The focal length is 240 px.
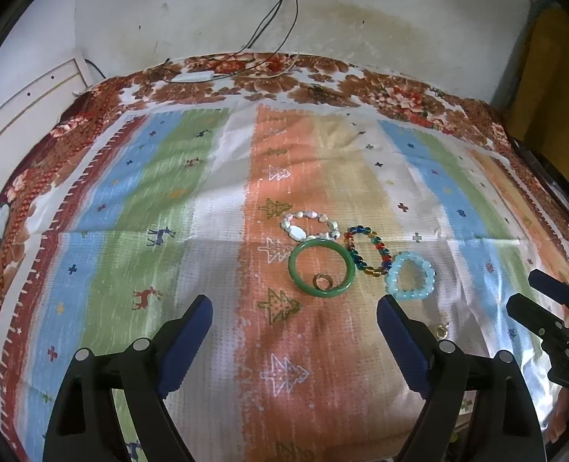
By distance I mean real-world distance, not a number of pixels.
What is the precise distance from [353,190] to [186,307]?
0.899 feet

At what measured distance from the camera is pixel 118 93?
55.9 centimetres

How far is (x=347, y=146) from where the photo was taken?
16.80 inches

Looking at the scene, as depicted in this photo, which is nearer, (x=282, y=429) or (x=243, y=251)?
(x=282, y=429)

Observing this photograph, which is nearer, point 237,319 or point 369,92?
point 237,319

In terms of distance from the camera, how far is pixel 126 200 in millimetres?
290

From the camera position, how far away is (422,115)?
634 millimetres

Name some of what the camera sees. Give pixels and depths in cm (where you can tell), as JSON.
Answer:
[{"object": "green bangle", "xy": [321, 269]}, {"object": "pale blue bead bracelet", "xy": [410, 276]}, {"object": "striped bedspread", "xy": [145, 221], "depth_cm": 26.7}, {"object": "white bead bracelet", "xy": [309, 224]}, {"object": "multicoloured bead bracelet", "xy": [366, 251]}]

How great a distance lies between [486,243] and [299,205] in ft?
1.097

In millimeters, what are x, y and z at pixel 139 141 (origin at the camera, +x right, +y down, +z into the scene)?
(-305, -188, 400)

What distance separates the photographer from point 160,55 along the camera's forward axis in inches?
25.31

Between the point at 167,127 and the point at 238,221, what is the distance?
0.333 metres

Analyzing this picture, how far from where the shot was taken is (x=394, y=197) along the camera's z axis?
336 millimetres

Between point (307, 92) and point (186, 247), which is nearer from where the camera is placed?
point (186, 247)

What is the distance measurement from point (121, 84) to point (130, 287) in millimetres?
839

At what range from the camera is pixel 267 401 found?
15.6 cm

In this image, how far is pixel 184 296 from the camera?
0.212 meters

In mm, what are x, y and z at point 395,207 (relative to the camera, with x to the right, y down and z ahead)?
(165, -35, 320)
